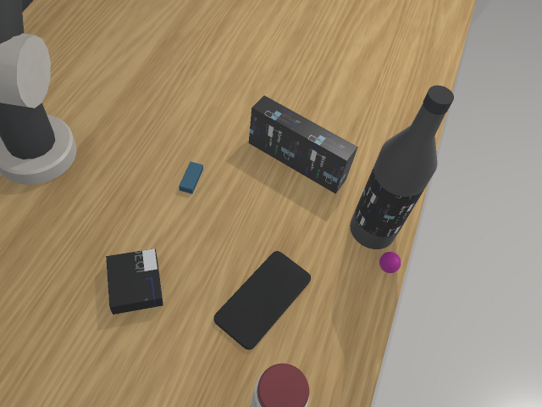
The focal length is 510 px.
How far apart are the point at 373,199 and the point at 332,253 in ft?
0.409

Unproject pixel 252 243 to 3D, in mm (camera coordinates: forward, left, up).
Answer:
(796, 28, -63)

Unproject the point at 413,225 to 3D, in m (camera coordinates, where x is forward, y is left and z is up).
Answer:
(0.842, -0.235, -0.037)

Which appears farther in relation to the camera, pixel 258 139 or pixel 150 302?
pixel 258 139

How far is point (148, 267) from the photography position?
0.728 m

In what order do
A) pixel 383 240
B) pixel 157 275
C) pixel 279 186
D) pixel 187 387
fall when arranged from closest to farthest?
pixel 187 387 → pixel 157 275 → pixel 383 240 → pixel 279 186

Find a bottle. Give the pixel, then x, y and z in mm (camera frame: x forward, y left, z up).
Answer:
(400,175), at (655, -167, 36)

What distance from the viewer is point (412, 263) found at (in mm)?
1607

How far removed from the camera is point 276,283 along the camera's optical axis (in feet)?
2.474

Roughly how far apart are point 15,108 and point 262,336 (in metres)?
0.468

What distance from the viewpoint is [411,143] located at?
63.2 centimetres

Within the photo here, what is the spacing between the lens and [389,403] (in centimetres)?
136.6

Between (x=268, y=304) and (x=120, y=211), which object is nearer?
(x=268, y=304)

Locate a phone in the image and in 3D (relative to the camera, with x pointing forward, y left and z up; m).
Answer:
(262,299), at (0.738, 0.013, -0.139)

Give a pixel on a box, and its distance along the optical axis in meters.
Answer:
[301,144], 0.824 meters

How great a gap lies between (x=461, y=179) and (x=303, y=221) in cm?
117.2

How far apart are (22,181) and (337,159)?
49.7 centimetres

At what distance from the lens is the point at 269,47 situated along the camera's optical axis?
1.052m

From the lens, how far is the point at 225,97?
962 millimetres

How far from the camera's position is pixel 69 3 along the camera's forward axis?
1068mm
